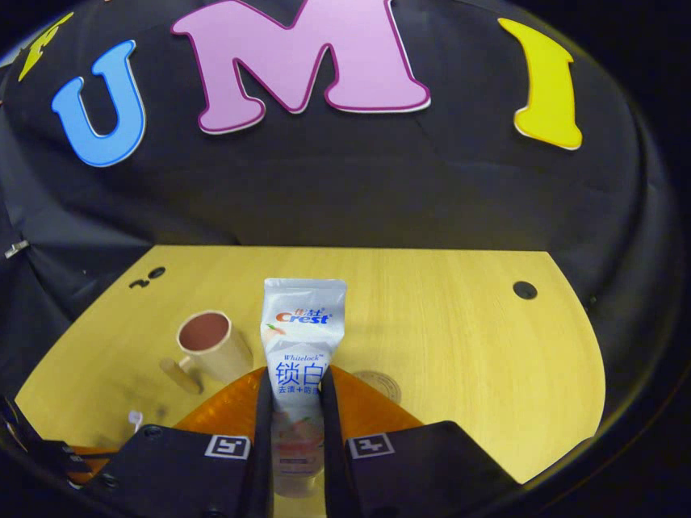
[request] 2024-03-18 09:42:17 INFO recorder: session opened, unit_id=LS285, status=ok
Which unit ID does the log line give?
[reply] The unit ID is LS285.
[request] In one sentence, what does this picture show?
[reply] It shows a gripper holding a tube of Crest toothpaste over a wooden table, with a black backdrop of colourful letters behind.
[request] Compare the depth of the spot at (135, 370) and the white toothpaste tube at (303, 331); which is closer to the camera?
[reply] The white toothpaste tube at (303, 331)
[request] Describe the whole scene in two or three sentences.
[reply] A gripper with orange fingers holds a white Crest toothpaste tube above a light wooden table. A mug with a reddish-brown inside sits on the table to the left. Behind the table is a black backdrop with large colourful letters, including a blue U, a pink M and a yellow I.
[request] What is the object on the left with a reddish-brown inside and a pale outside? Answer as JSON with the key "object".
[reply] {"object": "mug"}
[request] Report the depth value at the spot at (365, 231).
[reply] Approximately 53.6 centimetres
[request] Distance from camera to the spot at (397, 194) minus distance to the spot at (353, 427): what is it?
[reply] Approximately 37.6 centimetres
